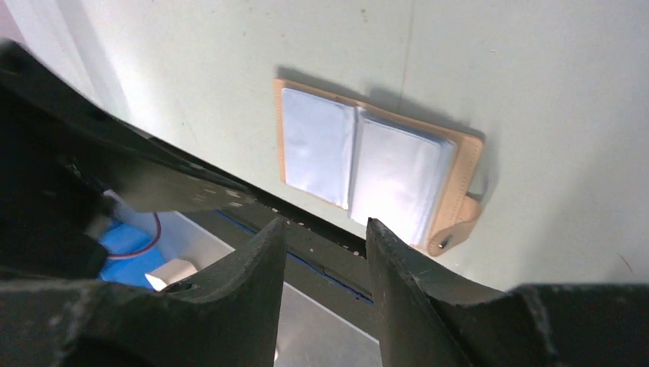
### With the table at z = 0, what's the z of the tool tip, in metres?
0.100 m.

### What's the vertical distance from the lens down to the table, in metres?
0.189 m.

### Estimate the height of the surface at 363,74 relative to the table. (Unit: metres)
0.000 m.

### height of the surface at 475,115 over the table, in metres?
0.000 m.

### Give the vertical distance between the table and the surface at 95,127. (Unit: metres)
0.139 m.

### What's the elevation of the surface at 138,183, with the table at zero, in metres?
0.134 m.

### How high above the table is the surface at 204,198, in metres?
0.115 m.

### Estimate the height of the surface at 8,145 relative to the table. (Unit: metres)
0.168 m.

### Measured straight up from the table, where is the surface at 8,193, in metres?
0.178 m.

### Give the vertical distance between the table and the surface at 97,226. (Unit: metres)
0.155 m.

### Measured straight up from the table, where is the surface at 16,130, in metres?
0.162 m.

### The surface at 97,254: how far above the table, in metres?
0.164 m.

